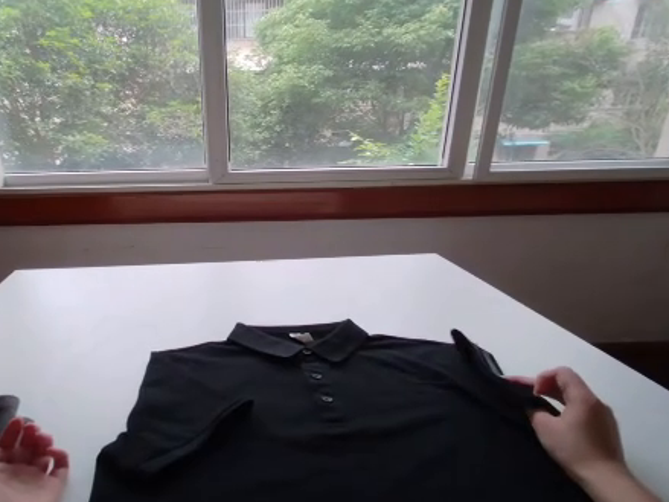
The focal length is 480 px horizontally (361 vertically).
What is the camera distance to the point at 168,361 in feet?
1.95

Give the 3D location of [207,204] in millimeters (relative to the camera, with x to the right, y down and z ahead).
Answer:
(-402, -195, 1445)

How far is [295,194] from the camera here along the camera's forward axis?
1524 millimetres

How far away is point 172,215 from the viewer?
144.9 cm

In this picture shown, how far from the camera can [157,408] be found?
49.0 centimetres

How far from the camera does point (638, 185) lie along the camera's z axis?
1.83 metres

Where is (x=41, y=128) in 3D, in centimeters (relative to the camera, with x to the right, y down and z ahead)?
(-430.3, -240.9, 613.1)

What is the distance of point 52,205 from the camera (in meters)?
1.32

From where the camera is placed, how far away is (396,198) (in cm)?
163.1

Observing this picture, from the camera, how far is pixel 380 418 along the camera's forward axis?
52.8 centimetres

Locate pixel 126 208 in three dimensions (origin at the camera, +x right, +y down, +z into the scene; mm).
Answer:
(-647, -177, 1376)

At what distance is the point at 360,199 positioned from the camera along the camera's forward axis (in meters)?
1.60
